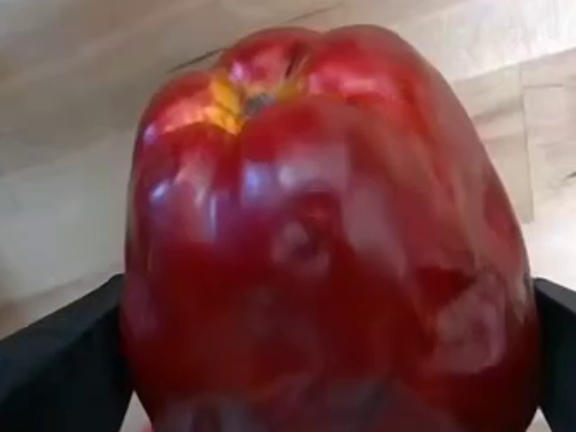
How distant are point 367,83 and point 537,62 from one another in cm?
6.1

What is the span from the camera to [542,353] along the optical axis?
0.095 metres

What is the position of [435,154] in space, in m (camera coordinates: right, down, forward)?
(0.021, -0.009, 0.078)

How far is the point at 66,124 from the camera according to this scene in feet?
0.409

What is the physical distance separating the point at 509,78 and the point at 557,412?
69mm

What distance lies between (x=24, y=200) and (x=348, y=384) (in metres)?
0.095

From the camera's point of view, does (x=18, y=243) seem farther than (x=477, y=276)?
Yes

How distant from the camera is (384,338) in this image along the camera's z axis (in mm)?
76

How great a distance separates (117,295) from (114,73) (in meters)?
0.051

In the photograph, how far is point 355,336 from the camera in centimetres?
7.5

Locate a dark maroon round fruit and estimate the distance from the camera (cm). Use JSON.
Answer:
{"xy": [325, 265], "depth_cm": 7.3}

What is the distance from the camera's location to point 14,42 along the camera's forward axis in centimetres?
11.5

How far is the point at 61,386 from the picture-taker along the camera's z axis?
0.241ft

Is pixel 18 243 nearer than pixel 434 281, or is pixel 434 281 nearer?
pixel 434 281

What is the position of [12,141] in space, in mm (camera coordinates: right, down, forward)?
(-63, -17, 126)

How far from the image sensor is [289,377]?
0.255 ft

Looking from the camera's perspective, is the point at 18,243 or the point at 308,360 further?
the point at 18,243

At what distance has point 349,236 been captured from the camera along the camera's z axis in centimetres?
7.2
